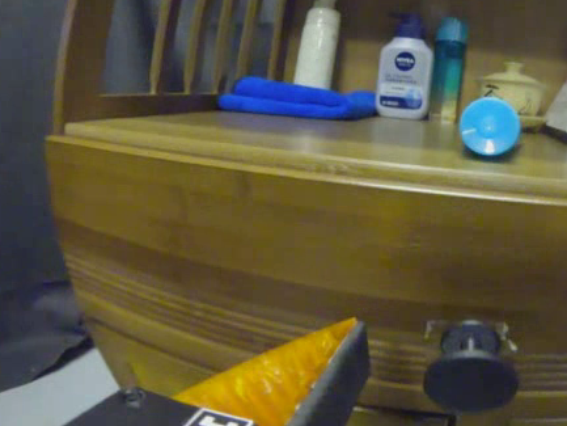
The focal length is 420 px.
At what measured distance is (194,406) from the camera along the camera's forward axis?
0.319 ft

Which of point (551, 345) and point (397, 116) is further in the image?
point (397, 116)

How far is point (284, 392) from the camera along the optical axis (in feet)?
0.37

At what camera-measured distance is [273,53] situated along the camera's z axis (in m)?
0.51

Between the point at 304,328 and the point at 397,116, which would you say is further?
the point at 397,116

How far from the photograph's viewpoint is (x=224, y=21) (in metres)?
0.40

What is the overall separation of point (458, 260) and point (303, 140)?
0.11 metres

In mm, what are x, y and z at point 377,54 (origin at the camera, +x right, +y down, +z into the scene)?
(106, -222, 476)

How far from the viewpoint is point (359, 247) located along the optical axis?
172 millimetres

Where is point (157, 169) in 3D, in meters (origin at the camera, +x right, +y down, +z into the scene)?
(-0.066, -0.021, 0.207)

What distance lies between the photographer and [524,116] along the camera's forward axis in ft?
1.16

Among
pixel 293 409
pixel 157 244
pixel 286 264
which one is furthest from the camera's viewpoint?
pixel 157 244

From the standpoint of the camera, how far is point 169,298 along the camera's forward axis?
0.23m

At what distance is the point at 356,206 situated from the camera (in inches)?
6.56

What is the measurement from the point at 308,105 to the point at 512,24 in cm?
27.5

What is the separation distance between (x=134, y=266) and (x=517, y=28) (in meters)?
0.48

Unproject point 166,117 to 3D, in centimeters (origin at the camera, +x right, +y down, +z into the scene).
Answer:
(-10.0, -8.0, 32.4)

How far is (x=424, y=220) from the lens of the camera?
0.515ft

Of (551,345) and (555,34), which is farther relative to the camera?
(555,34)

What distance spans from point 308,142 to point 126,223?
11.8 cm

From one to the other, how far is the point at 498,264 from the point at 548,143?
7.64 inches

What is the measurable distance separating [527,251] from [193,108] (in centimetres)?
32.4

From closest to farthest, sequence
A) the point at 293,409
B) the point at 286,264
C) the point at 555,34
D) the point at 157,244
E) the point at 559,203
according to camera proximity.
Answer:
the point at 293,409, the point at 559,203, the point at 286,264, the point at 157,244, the point at 555,34
